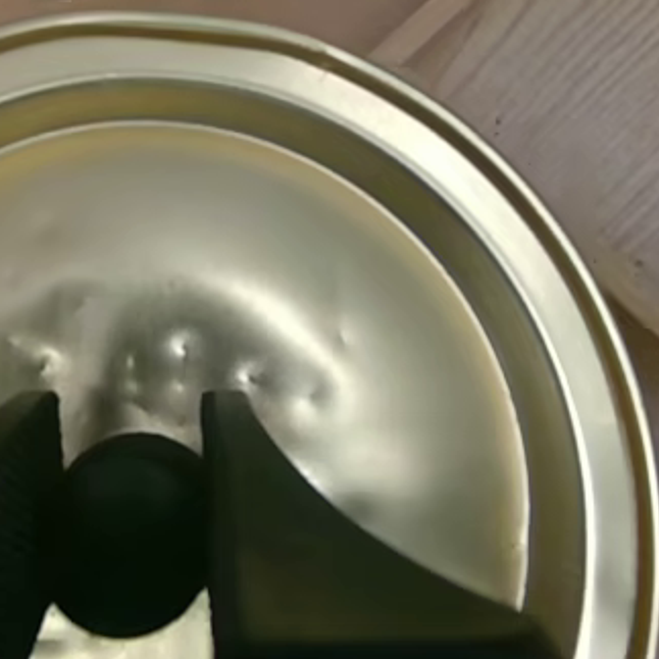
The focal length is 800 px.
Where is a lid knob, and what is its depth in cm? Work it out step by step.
Pixel: (131, 541)
Endpoints: (128, 433), (128, 637)
Size in pixels = 637 − 433 = 204 px
Real size ≈ 2.9 cm
Depth = focal length × real size / size in pixels = 800 × 2.9 / 204 = 11.4 cm
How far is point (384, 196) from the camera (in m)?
0.15
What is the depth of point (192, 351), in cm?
14.8
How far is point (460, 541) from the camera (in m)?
0.14
